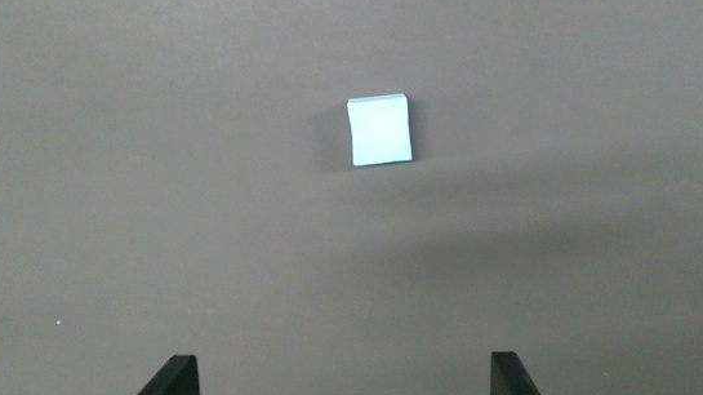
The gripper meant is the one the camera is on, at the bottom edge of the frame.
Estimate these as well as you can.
What's the along-axis gap between the gripper tips and the light blue block at pixel x=381, y=131?
A. 340 millimetres B. 188 millimetres
A
Which way is the light blue block at pixel x=381, y=131 from the fingertips, left or right, and how far? No need to be exact.
13 millimetres to the right
For the tool to point directly at the light blue block at pixel x=381, y=131, does it move up or down in the camera picture?
A. down B. up
B
